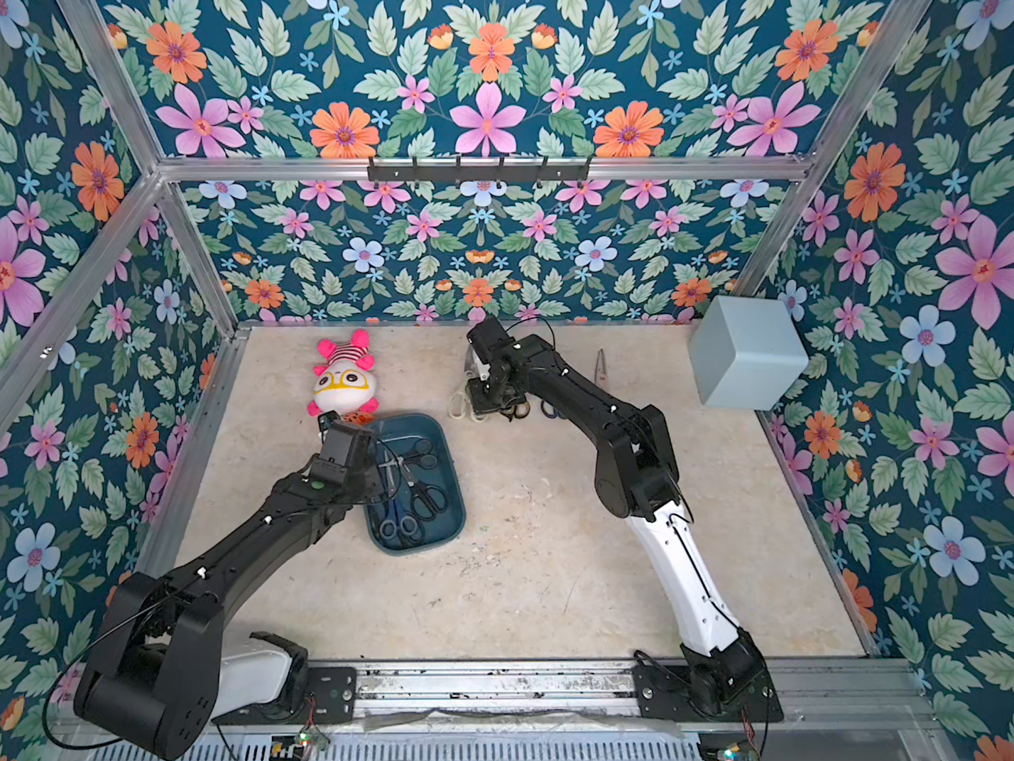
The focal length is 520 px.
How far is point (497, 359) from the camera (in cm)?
81.5
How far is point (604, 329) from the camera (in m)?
1.242
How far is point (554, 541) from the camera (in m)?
0.907
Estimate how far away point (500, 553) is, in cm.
88.7
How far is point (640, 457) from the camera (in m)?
0.687
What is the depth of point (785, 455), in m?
1.065
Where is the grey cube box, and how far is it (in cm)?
(745, 352), 96.7 cm
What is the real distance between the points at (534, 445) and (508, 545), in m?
0.213
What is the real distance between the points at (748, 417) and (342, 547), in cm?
84.9
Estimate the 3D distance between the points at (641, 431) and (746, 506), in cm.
41.7
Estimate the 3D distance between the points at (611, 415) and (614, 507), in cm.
12.1
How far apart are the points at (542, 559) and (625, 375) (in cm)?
45.6
